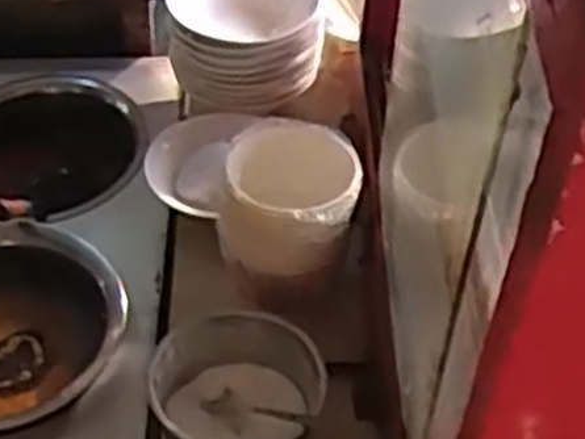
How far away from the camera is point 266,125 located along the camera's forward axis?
1003 millimetres

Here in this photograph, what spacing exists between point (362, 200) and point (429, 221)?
0.07 m

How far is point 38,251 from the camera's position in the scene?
1.12 meters

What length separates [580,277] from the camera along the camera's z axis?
0.43 m

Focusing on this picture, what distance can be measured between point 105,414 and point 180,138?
353 mm

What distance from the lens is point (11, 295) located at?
1.11 metres

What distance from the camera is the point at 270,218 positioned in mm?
930

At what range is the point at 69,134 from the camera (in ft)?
4.39

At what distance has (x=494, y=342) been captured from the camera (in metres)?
0.48

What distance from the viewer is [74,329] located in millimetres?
1105

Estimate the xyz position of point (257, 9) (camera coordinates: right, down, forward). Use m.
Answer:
(-0.047, -0.260, 1.288)

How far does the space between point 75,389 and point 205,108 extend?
44.3 cm

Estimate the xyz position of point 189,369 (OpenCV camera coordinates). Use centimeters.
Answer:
(-9.9, 14.6, 97.4)

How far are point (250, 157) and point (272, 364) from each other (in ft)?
0.69

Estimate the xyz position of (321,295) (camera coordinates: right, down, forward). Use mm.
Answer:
(28, 77, 1033)

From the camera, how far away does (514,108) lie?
0.50 meters
